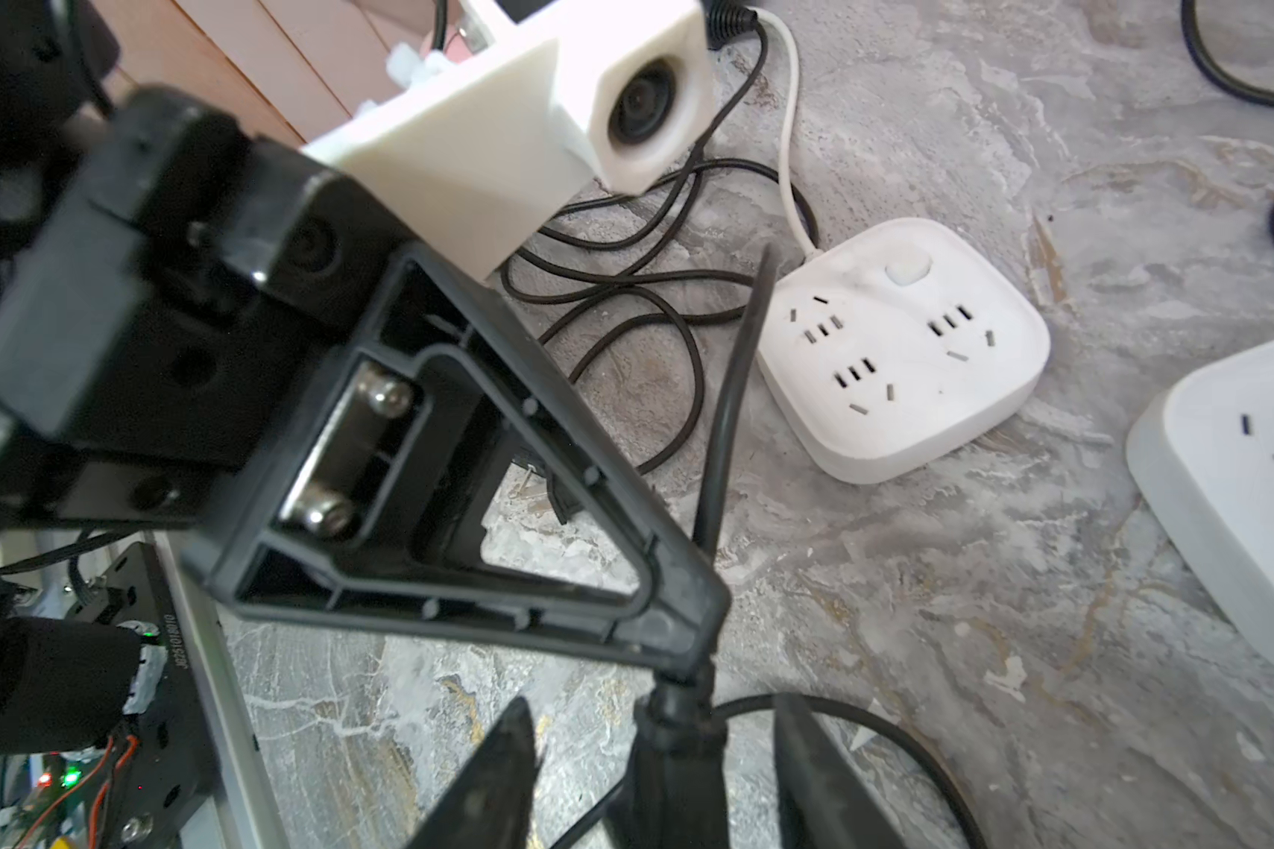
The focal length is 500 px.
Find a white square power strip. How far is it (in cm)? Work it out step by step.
Location: (903, 349)
Opposite edges: (782, 408), (1010, 284)
Apparent size = √((1010 - 782)² + (408 - 284)²) = 260 px
Physical size ≈ 10.1 cm
Distance from the camera = focal length × physical size / apparent size = 500 × 10.1 / 260 = 19.4 cm
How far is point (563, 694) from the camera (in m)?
0.223
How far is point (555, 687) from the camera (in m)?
0.225
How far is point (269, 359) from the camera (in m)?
0.078
